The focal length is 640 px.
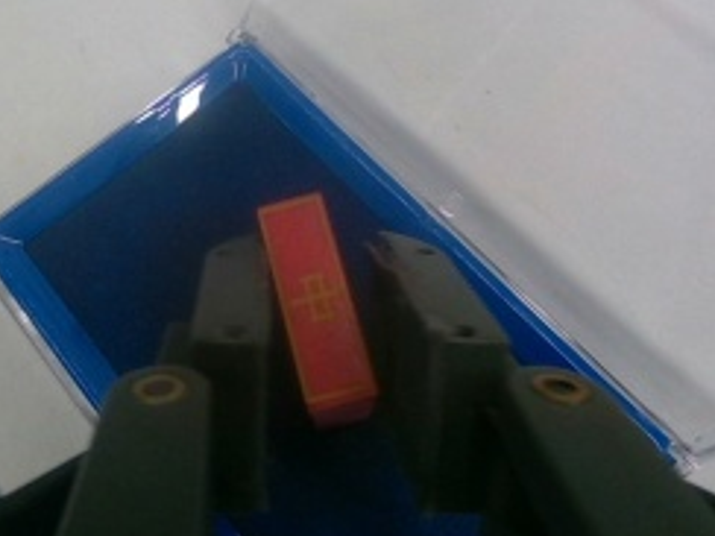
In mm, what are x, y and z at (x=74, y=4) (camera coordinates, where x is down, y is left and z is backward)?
(-79, 84, -177)

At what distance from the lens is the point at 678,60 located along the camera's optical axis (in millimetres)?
181

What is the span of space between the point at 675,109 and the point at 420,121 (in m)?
0.065

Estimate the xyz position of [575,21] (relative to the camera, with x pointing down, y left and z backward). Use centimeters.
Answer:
(-6.8, -5.9, -18.3)

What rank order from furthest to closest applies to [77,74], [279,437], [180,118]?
[77,74]
[180,118]
[279,437]

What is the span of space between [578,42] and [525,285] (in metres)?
0.072

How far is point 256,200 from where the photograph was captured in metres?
0.144

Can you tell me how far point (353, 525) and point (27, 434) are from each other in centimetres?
7.7

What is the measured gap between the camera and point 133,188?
0.468ft

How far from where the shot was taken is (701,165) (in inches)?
6.73

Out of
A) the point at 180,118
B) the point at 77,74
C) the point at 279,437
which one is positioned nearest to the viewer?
the point at 279,437

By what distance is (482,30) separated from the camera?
18.1 cm

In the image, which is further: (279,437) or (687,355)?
(687,355)

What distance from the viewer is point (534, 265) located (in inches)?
6.29

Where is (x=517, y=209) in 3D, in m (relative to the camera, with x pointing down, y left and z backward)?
(-0.015, -0.038, -0.164)

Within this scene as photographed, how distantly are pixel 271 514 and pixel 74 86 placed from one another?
0.410 ft

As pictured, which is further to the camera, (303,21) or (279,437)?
(303,21)

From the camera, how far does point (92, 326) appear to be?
13.2 cm

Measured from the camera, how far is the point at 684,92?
178 mm

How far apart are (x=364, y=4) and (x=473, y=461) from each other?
0.143 metres

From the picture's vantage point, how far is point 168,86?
0.170 metres

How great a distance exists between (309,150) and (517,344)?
2.46 inches

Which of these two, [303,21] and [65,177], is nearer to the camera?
[65,177]
